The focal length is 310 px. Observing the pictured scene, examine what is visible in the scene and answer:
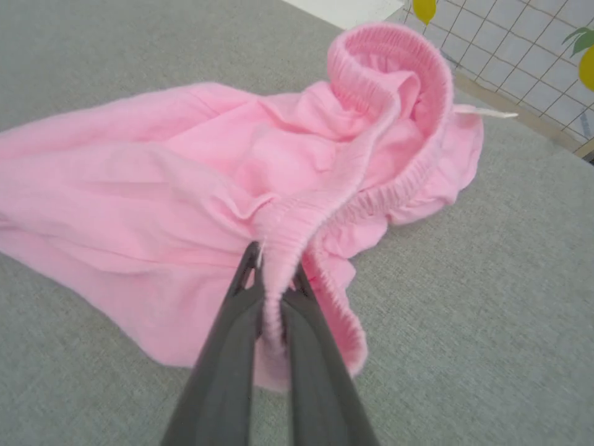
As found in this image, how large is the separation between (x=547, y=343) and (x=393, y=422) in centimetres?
8.9

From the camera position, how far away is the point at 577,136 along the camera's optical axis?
22.71 inches

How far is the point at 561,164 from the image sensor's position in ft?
0.729

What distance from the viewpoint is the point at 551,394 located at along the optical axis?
154mm

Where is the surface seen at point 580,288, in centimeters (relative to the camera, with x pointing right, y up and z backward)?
(15.3, -3.6, -18.0)

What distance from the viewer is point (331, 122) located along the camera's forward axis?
0.175 metres

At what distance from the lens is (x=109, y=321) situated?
148 mm

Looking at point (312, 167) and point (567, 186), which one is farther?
point (567, 186)

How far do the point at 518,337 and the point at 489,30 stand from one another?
58.7 centimetres

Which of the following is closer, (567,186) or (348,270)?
(348,270)

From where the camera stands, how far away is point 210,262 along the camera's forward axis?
0.149m

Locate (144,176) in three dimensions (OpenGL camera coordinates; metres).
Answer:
(-0.081, 0.025, -0.155)

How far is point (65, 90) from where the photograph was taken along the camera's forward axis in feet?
0.687

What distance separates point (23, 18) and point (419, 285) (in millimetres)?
402

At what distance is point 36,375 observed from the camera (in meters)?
0.134

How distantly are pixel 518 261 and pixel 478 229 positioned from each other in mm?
26

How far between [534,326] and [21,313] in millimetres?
268

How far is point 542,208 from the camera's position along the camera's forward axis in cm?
20.0

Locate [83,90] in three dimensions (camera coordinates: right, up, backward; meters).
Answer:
(-0.160, 0.101, -0.210)

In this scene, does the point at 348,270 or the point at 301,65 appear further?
the point at 301,65

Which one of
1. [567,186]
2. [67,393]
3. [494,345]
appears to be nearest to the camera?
[67,393]

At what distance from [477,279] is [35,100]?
318 millimetres

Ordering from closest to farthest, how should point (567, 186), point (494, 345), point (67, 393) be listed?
point (67, 393)
point (494, 345)
point (567, 186)
